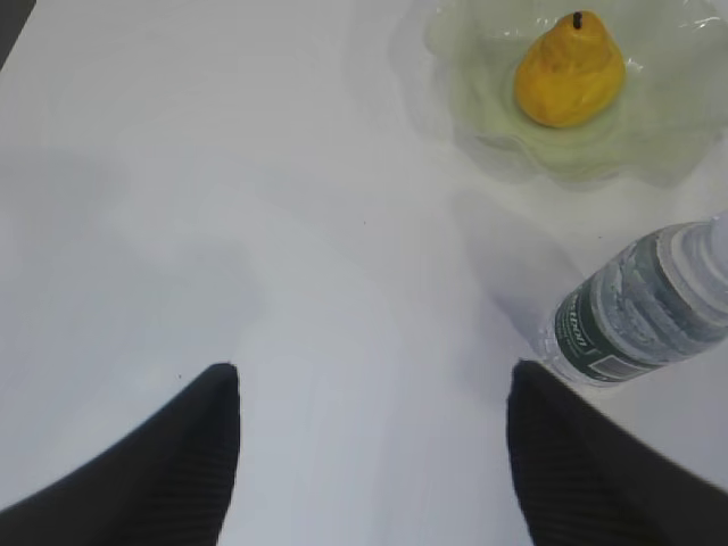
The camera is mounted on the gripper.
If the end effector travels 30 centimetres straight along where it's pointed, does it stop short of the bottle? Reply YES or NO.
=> NO
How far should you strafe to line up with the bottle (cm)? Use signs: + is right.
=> +12.3
